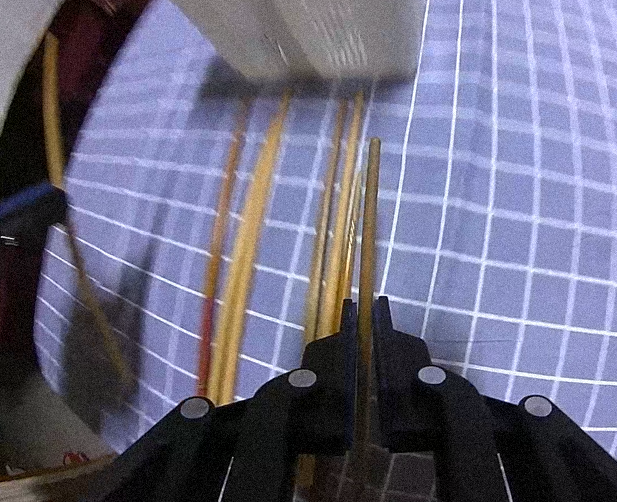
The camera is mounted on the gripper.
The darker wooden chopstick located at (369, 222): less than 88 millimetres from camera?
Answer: no
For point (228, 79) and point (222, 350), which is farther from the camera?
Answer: point (228, 79)
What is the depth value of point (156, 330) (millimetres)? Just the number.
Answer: 225
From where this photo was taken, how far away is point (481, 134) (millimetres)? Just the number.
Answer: 166
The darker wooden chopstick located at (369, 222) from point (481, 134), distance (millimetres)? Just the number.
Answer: 82
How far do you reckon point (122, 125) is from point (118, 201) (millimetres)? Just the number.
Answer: 82
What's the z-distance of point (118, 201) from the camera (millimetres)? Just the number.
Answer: 264
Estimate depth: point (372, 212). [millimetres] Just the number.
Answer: 181
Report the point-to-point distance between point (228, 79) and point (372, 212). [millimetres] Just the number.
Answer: 163
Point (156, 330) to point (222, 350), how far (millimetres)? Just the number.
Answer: 61
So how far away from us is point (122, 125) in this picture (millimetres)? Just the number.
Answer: 286
